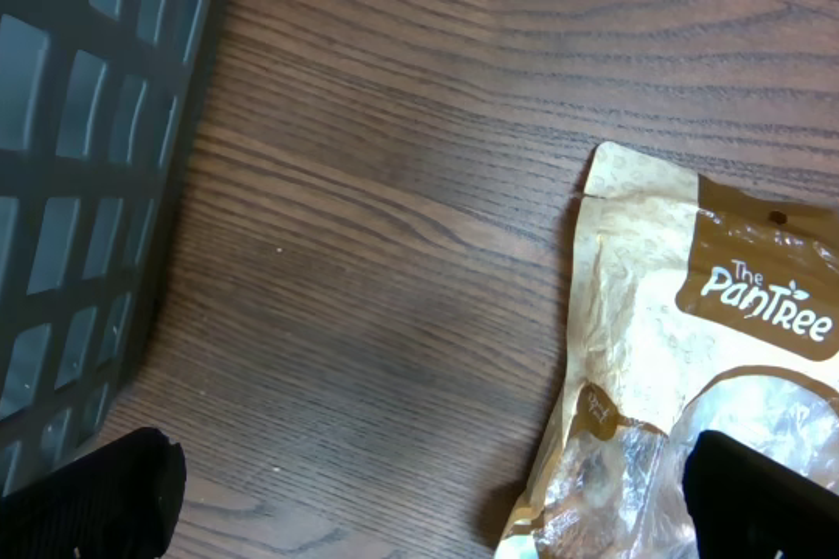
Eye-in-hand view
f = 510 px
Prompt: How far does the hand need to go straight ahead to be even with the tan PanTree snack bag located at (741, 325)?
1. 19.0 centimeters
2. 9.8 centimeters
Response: 2

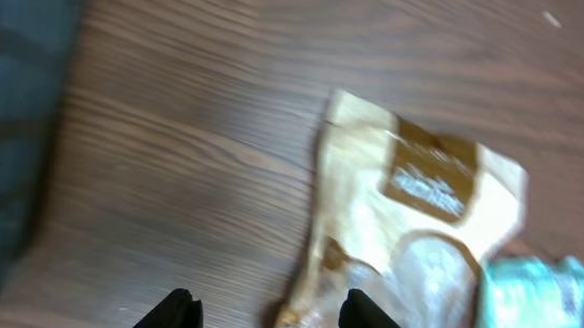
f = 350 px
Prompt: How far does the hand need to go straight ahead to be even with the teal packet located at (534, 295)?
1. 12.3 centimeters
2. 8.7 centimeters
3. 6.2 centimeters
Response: 1

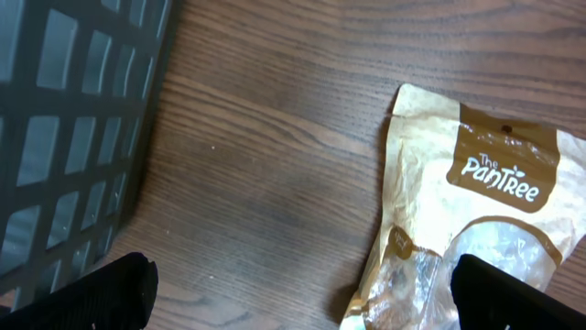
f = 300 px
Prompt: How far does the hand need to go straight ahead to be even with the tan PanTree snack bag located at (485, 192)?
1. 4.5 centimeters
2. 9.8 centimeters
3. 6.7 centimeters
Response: 2

